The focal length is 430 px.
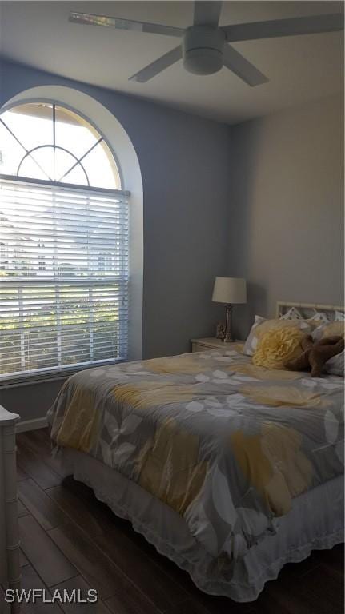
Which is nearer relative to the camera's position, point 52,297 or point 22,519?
point 22,519

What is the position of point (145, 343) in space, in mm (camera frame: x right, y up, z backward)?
(-257, -344, -4074)

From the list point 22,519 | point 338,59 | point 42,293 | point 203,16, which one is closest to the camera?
point 203,16

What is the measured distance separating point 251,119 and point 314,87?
36.2 inches

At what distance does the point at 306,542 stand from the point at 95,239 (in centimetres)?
288

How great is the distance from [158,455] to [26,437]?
1.79 m

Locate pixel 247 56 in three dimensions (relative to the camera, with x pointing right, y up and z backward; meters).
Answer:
(0.51, 1.69, -2.91)

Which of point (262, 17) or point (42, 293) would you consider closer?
point (262, 17)

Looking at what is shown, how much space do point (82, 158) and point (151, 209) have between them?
768 mm

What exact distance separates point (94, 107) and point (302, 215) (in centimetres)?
205

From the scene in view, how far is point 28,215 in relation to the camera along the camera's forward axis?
352cm

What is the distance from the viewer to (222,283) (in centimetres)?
418

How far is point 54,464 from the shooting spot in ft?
9.75

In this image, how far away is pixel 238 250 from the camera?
4520 millimetres

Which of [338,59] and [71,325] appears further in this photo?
[71,325]

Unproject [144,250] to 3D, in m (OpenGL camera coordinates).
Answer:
(-0.26, 0.52, -3.99)

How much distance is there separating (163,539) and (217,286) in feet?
8.51

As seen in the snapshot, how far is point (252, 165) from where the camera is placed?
170 inches

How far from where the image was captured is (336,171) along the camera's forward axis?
3561 mm

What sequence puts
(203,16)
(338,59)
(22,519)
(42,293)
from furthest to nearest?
1. (42,293)
2. (338,59)
3. (22,519)
4. (203,16)

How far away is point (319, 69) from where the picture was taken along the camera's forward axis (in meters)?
3.09

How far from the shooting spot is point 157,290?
13.5 feet

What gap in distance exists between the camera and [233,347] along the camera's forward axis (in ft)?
12.3
